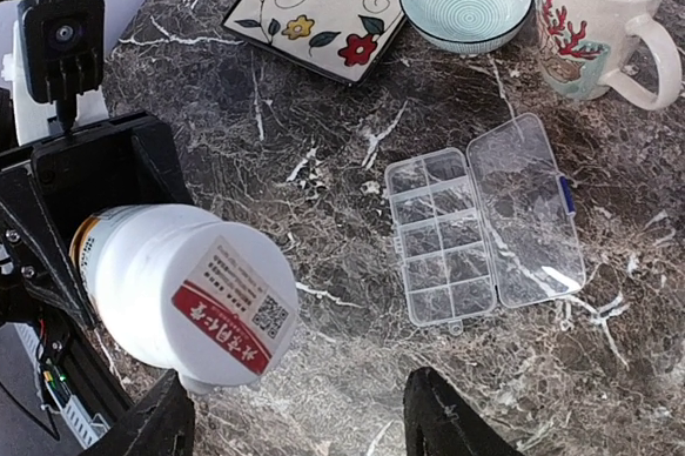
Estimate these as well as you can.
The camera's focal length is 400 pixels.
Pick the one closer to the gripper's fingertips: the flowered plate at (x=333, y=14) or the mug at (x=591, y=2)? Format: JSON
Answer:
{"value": "mug"}
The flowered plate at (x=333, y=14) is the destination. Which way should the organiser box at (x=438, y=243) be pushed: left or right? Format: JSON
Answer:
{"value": "left"}
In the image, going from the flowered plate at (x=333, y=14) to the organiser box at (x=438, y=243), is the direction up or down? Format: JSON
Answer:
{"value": "down"}
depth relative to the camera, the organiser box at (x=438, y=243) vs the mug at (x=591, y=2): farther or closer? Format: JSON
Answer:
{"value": "farther"}
